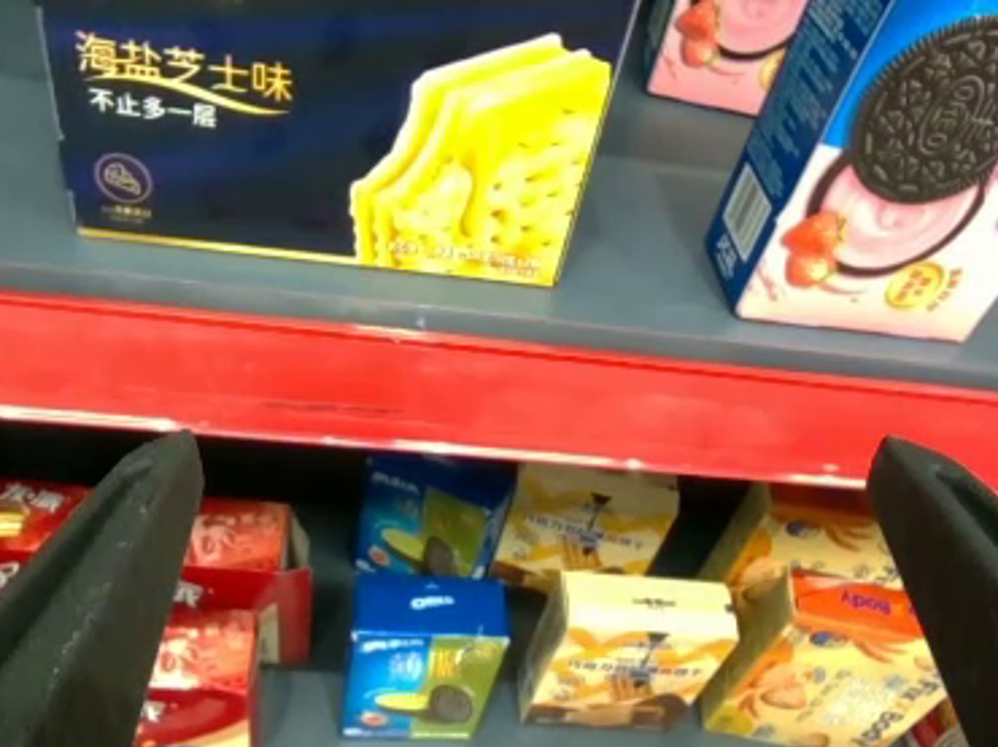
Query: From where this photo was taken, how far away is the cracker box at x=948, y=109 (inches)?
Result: 9.7 in
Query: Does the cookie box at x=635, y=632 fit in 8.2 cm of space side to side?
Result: no
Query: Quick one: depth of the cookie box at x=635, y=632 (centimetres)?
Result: 52.0 cm
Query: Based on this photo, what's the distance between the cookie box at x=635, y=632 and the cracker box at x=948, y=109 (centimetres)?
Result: 33.8 cm
